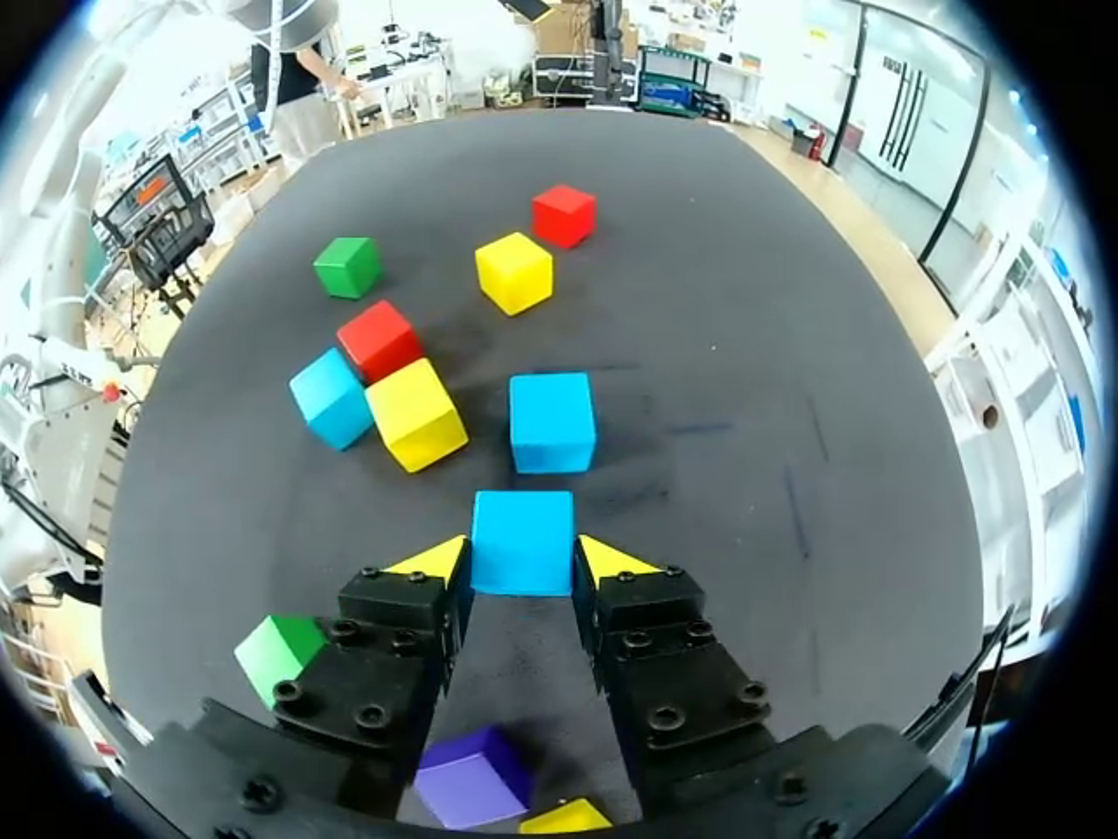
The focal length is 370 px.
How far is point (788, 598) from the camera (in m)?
0.116
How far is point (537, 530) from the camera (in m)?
0.104
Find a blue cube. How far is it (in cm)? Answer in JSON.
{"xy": [521, 537], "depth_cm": 10.3}
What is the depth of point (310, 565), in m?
0.131
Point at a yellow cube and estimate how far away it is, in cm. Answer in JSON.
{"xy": [416, 418], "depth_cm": 13.4}
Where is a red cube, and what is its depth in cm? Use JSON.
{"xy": [565, 210], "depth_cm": 20.5}
